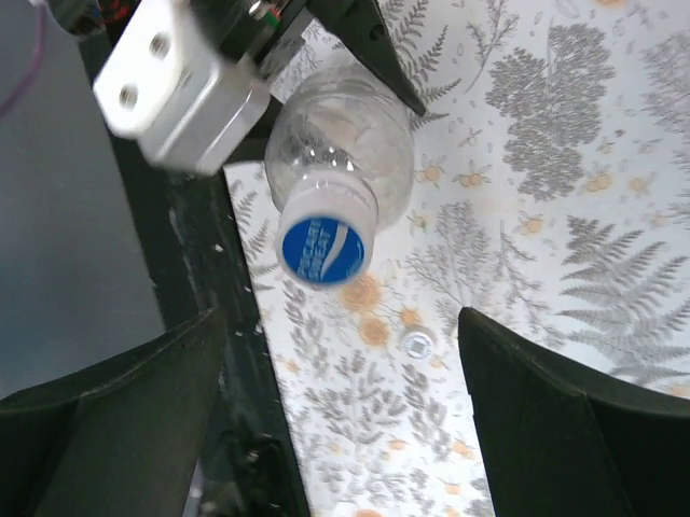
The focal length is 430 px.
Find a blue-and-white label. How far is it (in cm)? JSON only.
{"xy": [321, 248], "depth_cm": 12.5}
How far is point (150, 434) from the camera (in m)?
0.092
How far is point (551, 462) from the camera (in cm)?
8.1
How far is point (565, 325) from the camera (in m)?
0.357
